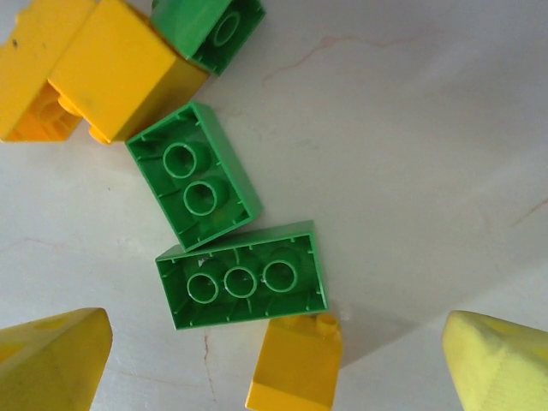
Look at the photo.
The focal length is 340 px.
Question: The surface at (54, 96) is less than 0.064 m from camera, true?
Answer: No

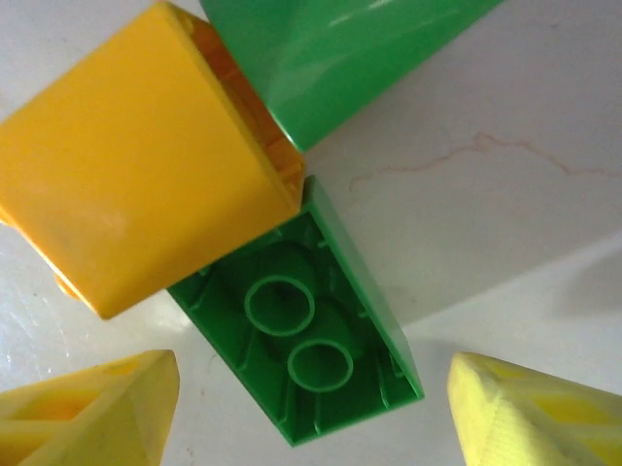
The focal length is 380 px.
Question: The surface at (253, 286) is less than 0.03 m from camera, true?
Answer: No

